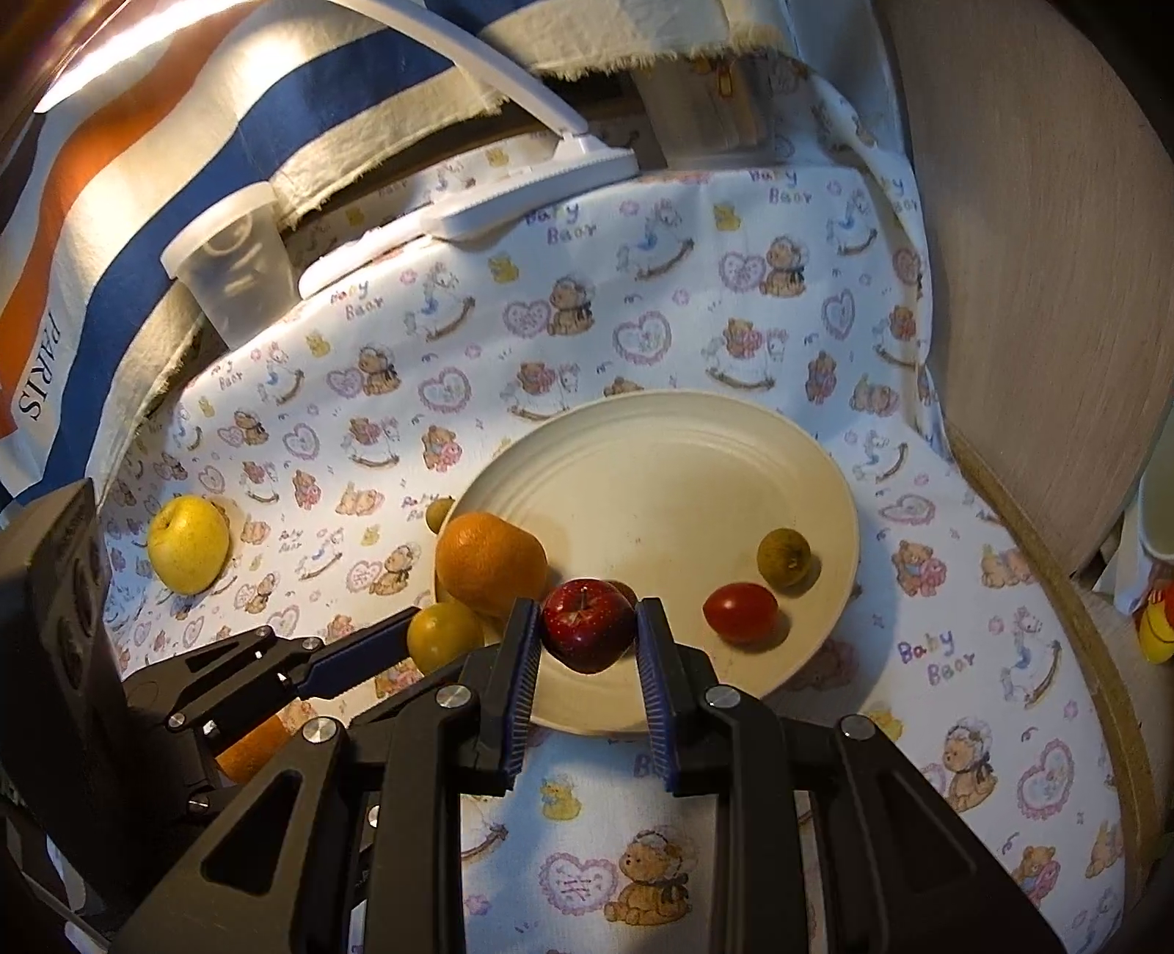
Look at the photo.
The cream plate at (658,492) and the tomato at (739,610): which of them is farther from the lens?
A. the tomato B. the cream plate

B

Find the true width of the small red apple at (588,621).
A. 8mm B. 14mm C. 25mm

C

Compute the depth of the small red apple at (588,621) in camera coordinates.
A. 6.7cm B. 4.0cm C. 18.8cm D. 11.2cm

D

